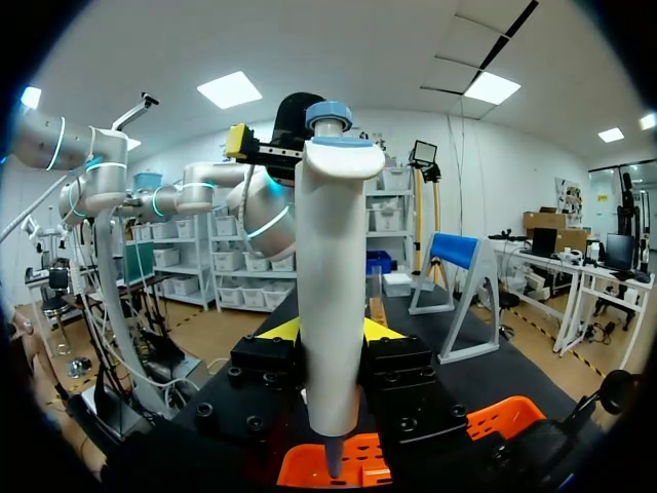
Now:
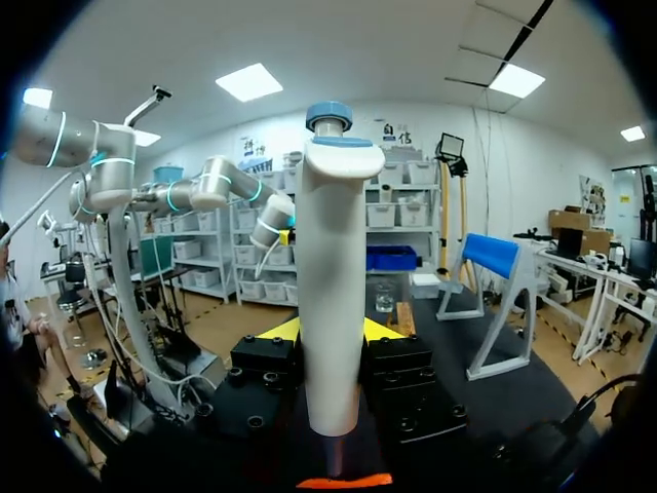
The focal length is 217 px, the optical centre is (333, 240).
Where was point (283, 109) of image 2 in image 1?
[261, 117]
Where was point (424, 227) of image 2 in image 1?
[398, 232]
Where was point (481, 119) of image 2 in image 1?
[456, 126]
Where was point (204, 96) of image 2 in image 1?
[185, 103]
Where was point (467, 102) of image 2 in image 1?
[442, 109]
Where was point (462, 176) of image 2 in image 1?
[435, 181]
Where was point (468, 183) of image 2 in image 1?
[441, 188]
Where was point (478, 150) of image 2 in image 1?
[452, 156]
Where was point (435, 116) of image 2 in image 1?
[409, 124]
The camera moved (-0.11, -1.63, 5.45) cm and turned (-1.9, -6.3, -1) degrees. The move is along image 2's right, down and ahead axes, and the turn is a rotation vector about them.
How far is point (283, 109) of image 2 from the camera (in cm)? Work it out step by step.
Match in image 1: (261, 117)
Lens distortion: too large to triangulate
Estimated depth ≈ 262.3 cm
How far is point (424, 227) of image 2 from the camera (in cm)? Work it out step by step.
Match in image 1: (398, 232)
Lens distortion: too large to triangulate
Estimated depth ≈ 199.4 cm
